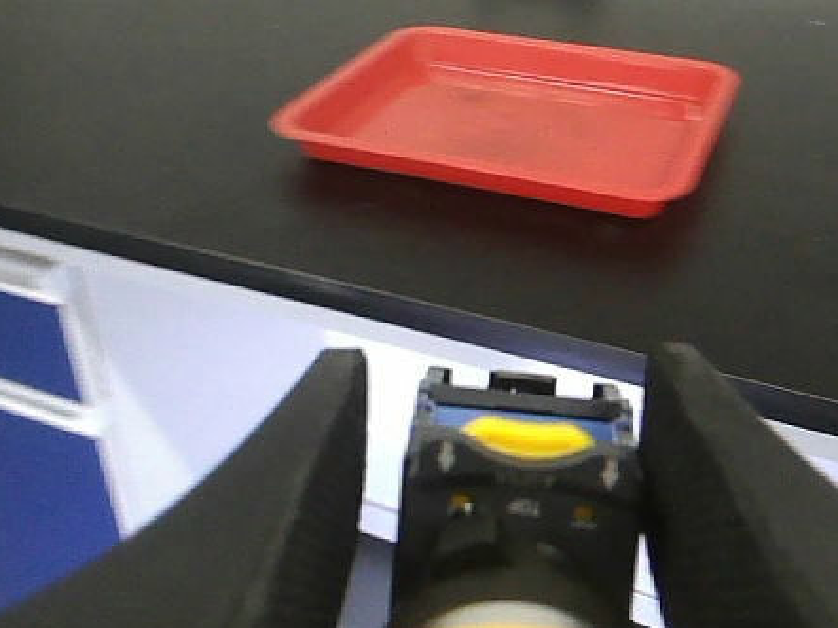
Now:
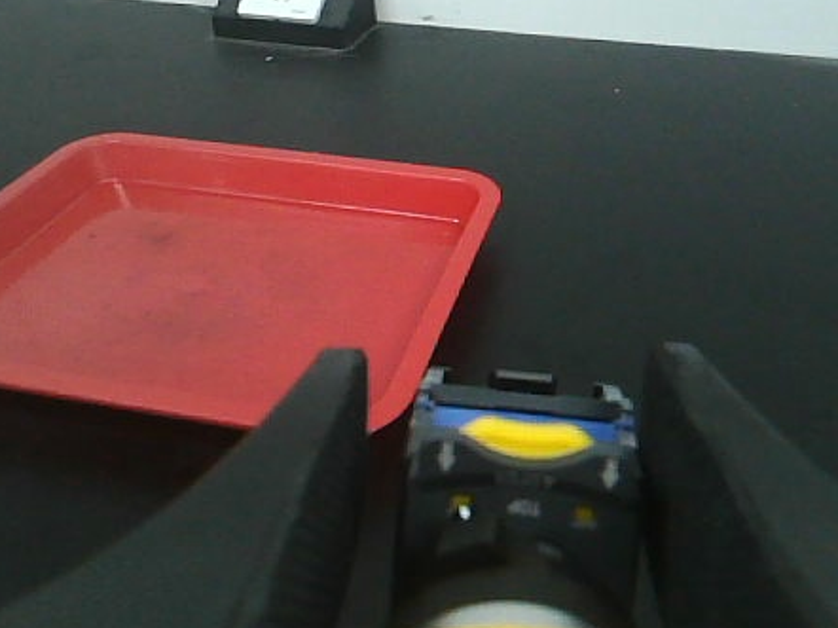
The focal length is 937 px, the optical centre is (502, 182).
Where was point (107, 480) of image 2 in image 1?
[476, 224]
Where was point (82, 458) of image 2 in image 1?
[455, 212]
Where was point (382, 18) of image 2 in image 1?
out of view
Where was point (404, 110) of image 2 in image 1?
[637, 29]
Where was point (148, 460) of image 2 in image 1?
[501, 216]
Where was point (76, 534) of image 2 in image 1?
[464, 249]
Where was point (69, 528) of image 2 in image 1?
[458, 245]
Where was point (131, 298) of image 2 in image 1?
[461, 130]
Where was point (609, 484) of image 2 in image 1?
on the gripper
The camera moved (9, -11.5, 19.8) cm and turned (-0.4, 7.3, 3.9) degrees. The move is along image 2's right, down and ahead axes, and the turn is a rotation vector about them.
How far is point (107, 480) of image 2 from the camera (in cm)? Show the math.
In image 1: (476, 224)
Lens distortion: small
With the camera's turn undone = (476, 224) rotated by (0.4, -7.3, -3.9) degrees = (358, 224)
Disparity in y = 224 - 480 = -256 px
Pixels from centre = 224 - 182 = 42 px
Depth = (focal length · move down - pixels from centre · move ahead) / disparity = (937 · (-11.5) - 42 · 19.8) / (-256) = (-10775.5 - 831.6) / (-256) = -11607.1 / (-256) = 45.3 cm
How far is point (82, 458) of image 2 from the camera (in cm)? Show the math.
In image 1: (455, 212)
Lens distortion: small
With the camera's turn undone = (455, 212) rotated by (0.4, -7.3, -3.9) degrees = (336, 213)
Disparity in x = 336 - 82 = 254 px
Pixels from centre = 336 - 502 = -166 px
Depth = (focal length · move right - pixels from centre · move ahead) / disparity = (937 · 9 - (-166) · 19.8) / 254 = (8433 - (-3286.8)) / 254 = 11719.8 / 254 = 46.1 cm
